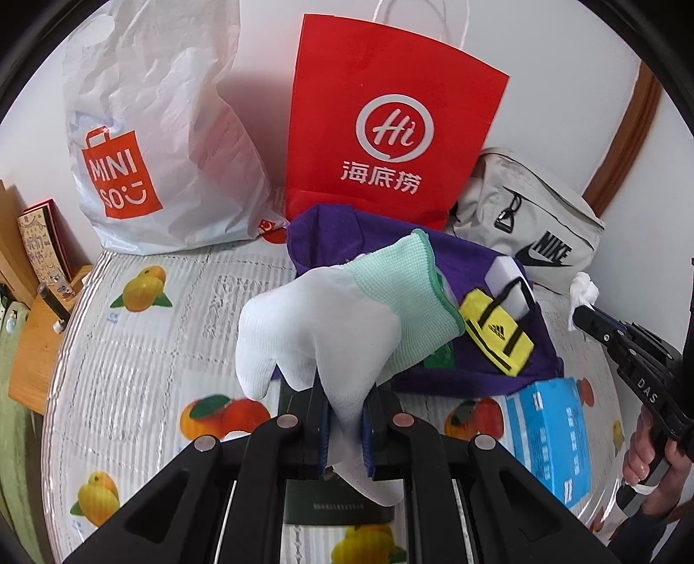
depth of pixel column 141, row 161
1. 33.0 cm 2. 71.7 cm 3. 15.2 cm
3

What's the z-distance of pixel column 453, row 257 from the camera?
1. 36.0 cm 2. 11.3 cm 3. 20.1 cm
1

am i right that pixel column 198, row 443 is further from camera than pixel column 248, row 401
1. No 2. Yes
1

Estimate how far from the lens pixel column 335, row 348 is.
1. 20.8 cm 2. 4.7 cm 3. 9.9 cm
3

